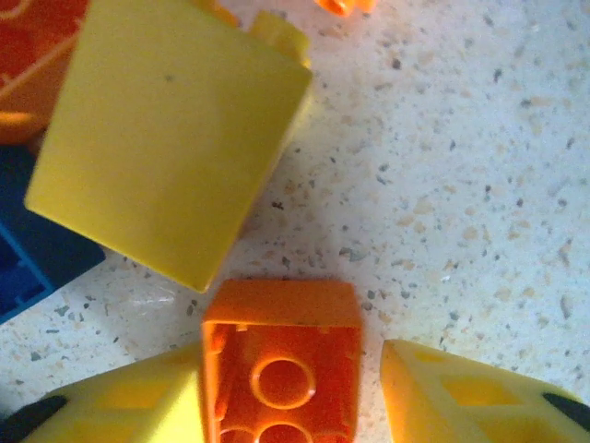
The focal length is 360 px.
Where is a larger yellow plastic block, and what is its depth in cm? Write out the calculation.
Position in the image: (176, 138)
Edges: (67, 71), (271, 171)
Size in the image = √((271 - 67)² + (171 - 71)²) = 227 px
Physical size ≈ 3.2 cm
Distance from the camera = focal length · physical size / size in the image = 360 · 3.2 / 227 = 5.1 cm
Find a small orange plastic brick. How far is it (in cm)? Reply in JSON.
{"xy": [281, 318], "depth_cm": 7.1}
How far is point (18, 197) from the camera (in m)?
0.072
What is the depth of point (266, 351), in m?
0.073
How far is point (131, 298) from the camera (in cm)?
9.4
